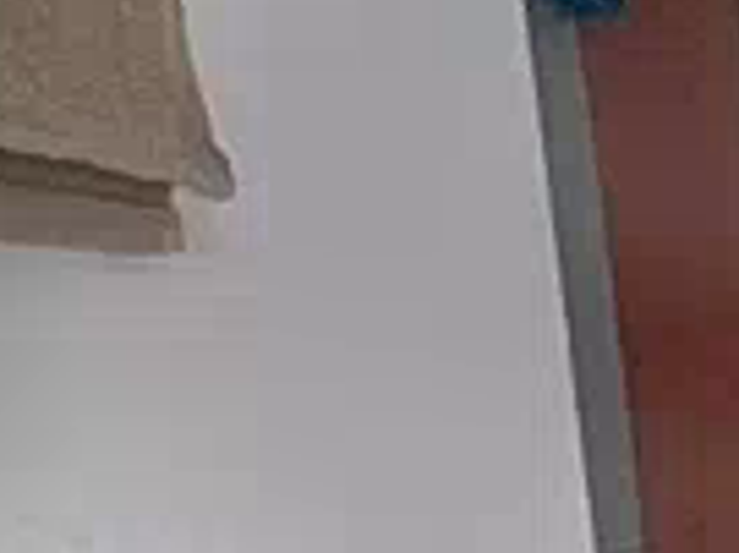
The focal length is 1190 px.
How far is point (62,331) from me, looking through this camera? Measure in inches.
13.5 in
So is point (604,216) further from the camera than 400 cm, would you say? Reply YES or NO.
NO
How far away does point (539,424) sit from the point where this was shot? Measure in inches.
20.5 in
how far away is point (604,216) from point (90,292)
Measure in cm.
207.1 cm
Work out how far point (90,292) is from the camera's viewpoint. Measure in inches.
13.9 in
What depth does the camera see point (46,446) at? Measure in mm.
331 mm
